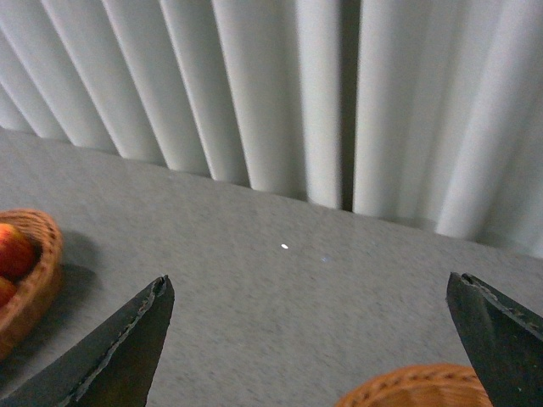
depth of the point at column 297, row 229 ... 48.6 centimeters
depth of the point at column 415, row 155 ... 42.1 centimeters
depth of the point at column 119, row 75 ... 55.0 centimeters
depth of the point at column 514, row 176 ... 38.0 centimeters
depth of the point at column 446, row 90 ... 35.1 centimeters
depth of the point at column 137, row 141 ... 64.7 centimeters
